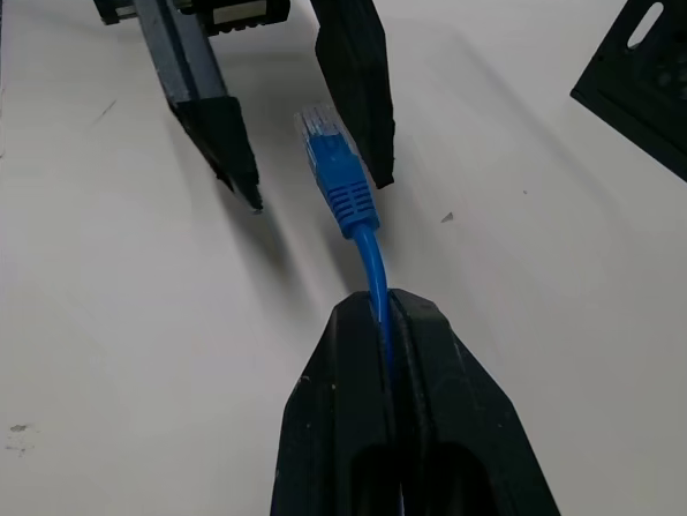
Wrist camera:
Check which of point 657,96 and point 357,326 is farther from the camera.
Options: point 357,326 | point 657,96
point 657,96
depth from camera for point 647,110
Options: 11.6 cm | 6.5 cm | 3.7 cm | 20.6 cm
20.6 cm
Let me know the depth of point 582,64.
Options: 25.1 cm | 38.9 cm | 60.2 cm
25.1 cm
